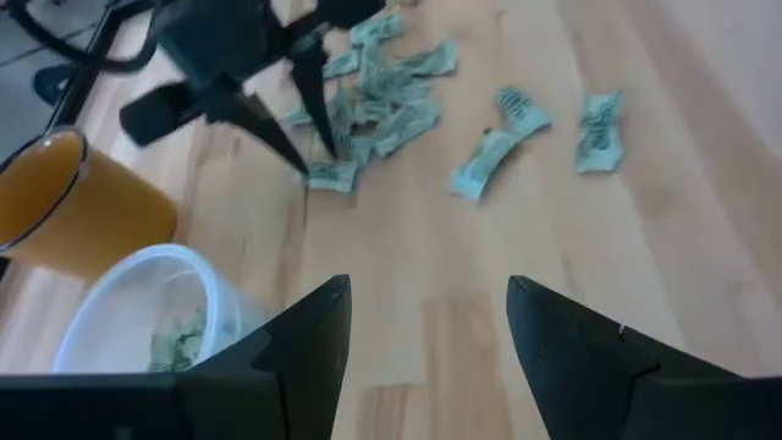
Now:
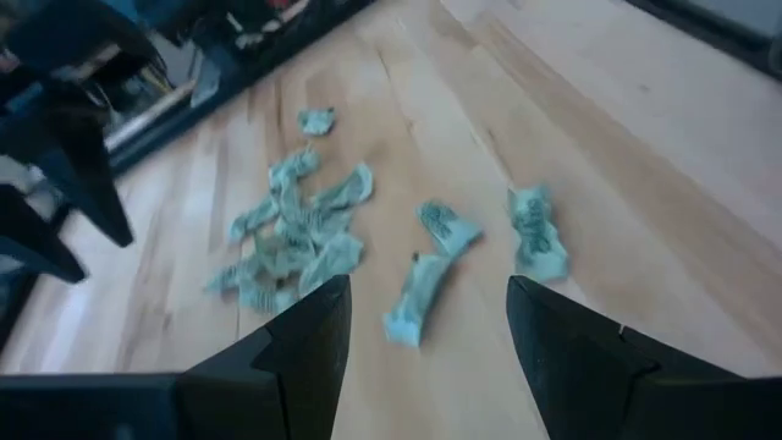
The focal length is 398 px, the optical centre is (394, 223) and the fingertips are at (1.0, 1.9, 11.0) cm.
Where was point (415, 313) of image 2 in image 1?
[480, 174]
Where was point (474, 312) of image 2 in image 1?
[530, 184]
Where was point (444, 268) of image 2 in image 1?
[511, 145]
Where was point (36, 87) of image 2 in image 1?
out of view
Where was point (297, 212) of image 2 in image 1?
[378, 70]
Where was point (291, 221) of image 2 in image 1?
[371, 77]
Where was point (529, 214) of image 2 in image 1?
[601, 115]
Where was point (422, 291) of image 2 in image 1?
[489, 159]
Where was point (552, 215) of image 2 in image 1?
[619, 121]
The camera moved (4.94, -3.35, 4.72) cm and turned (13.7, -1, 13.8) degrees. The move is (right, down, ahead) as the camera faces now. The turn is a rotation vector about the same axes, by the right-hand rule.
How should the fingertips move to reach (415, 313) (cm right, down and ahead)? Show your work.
Same point in image 1: (480, 174)
Lens distortion: small
With the camera's turn undone = (480, 174) rotated by (-13.7, 1, -13.8) degrees = (484, 249)
Disparity in x = 484 - 415 = 69 px
Pixels from centre = 484 - 394 = 90 px
Depth = (focal length · move right - pixels from centre · move ahead) / disparity = (398 · 4.94 - 90 · 4.72) / 69 = (1966.12 - 424.8) / 69 = 1541.32 / 69 = 22.3 cm
Right of the camera = (x - centre x) · depth / focal length = (415 - 394) · 22.3 / 398 = 1.2 cm
Down from the camera = (y - centre y) · depth / focal length = (313 - 223) · 22.3 / 398 = 5.0 cm
Offset = (right, down, depth) - fingertips = (1.2, 5.0, 22.3) - (1.0, 1.9, 11.0) = (0.2, 3.1, 11.3) cm
Would closing now pinch that exact spot? no
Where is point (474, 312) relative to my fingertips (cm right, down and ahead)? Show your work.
Same point in image 1: (530, 184)
Lens distortion: small
With the camera's turn undone = (530, 184) rotated by (-13.7, 1, -13.8) degrees = (535, 246)
Disparity in y = 246 - 312 = -66 px
Pixels from centre = 246 - 223 = 23 px
Depth = (focal length · move down - pixels from centre · move ahead) / disparity = (398 · (-3.35) - 23 · 4.72) / (-66) = (-1333.3 - 108.56) / (-66) = -1441.86 / (-66) = 21.8 cm
Right of the camera = (x - centre x) · depth / focal length = (474 - 394) · 21.8 / 398 = 4.4 cm
Down from the camera = (y - centre y) · depth / focal length = (312 - 223) · 21.8 / 398 = 4.9 cm
Offset = (right, down, depth) - fingertips = (4.4, 4.9, 21.8) - (1.0, 1.9, 11.0) = (3.4, 3.0, 10.8) cm
Would closing now pinch that exact spot? no
